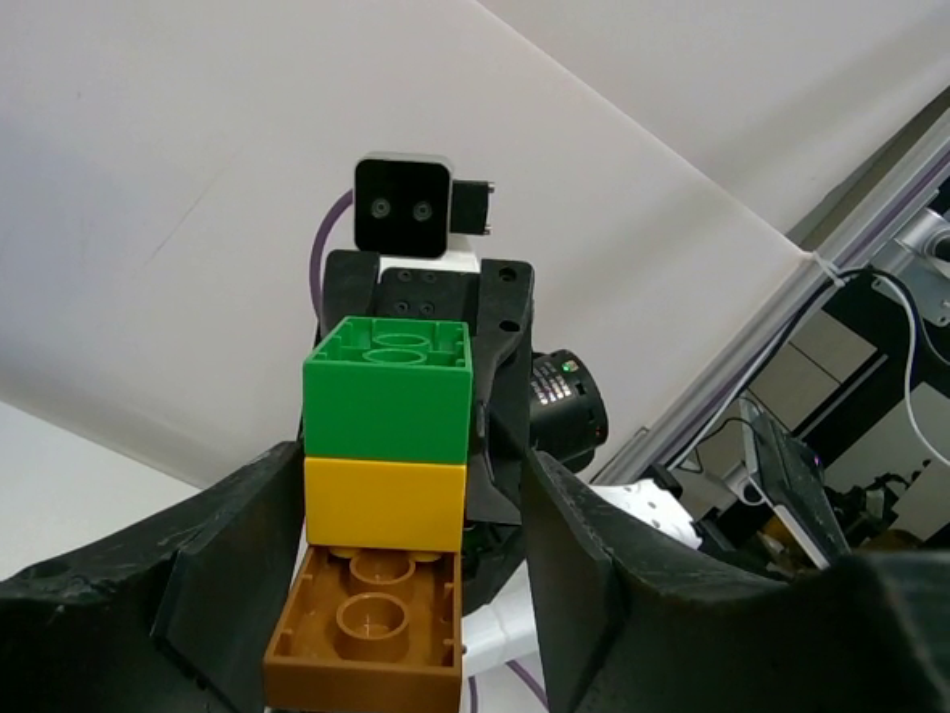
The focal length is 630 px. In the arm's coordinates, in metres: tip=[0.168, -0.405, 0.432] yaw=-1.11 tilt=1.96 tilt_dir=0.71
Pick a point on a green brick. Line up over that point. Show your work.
Green brick: pixel (388, 372)
Going straight down, the gripper lands at: (409, 462)
Error right in the image: about -0.018 m
Error up in the image: about -0.020 m, ignoring height (the point only appears above the landing spot because of the viewpoint)
Image right, in the arm's axes = (cos(yaw), sin(yaw)) = (cos(-1.11), sin(-1.11)) = (0.445, -0.896)
Image up, in the arm's axes = (-sin(yaw), cos(yaw)) = (0.896, 0.445)
Move = error right * image right + error up * image up = -0.018 * (0.445, -0.896) + (-0.020) * (0.896, 0.445) = (-0.026, 0.007) m
New position = tip + move = (0.168, -0.405) + (-0.026, 0.007) = (0.142, -0.398) m
Distance to move = sqrt((-0.026)^2 + 0.007^2) = 0.027 m
Lined up already (within 0.02 m)? 0.027 >= 0.02, so no
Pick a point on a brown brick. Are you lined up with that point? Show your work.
Brown brick: pixel (367, 633)
Going straight down, the gripper lands at: (409, 462)
Error right in the image: about 0.000 m
Error up in the image: about -0.046 m
Image right, in the arm's axes = (cos(yaw), sin(yaw)) = (cos(-1.11), sin(-1.11)) = (0.445, -0.896)
Image up, in the arm's axes = (-sin(yaw), cos(yaw)) = (0.896, 0.445)
Move = error right * image right + error up * image up = 0.000 * (0.445, -0.896) + (-0.046) * (0.896, 0.445) = (-0.041, -0.020) m
New position = tip + move = (0.168, -0.405) + (-0.041, -0.020) = (0.127, -0.425) m
Distance to move = sqrt((-0.041)^2 + (-0.020)^2) = 0.046 m
Lined up (within 0.02 m)? 0.046 >= 0.02, so no
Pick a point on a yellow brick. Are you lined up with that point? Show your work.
Yellow brick: pixel (388, 502)
Going straight down, the gripper lands at: (409, 462)
Error right in the image: about -0.004 m
Error up in the image: about -0.025 m
Image right, in the arm's axes = (cos(yaw), sin(yaw)) = (cos(-1.11), sin(-1.11)) = (0.445, -0.896)
Image up, in the arm's axes = (-sin(yaw), cos(yaw)) = (0.896, 0.445)
Move = error right * image right + error up * image up = -0.004 * (0.445, -0.896) + (-0.025) * (0.896, 0.445) = (-0.024, -0.008) m
New position = tip + move = (0.168, -0.405) + (-0.024, -0.008) = (0.144, -0.413) m
Distance to move = sqrt((-0.024)^2 + (-0.008)^2) = 0.025 m
Lined up (within 0.02 m)? 0.025 >= 0.02, so no
